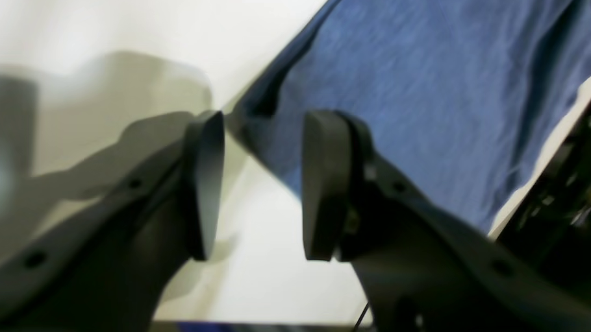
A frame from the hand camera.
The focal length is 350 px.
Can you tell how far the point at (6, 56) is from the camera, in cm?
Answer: Approximately 8.2cm
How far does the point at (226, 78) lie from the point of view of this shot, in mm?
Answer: Approximately 126mm
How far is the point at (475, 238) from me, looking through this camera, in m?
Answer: Approximately 0.070m
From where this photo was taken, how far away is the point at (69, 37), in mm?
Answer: Approximately 88mm
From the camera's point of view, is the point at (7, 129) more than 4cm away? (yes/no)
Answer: Yes
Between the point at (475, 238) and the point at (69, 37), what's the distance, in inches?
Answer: Approximately 4.2in
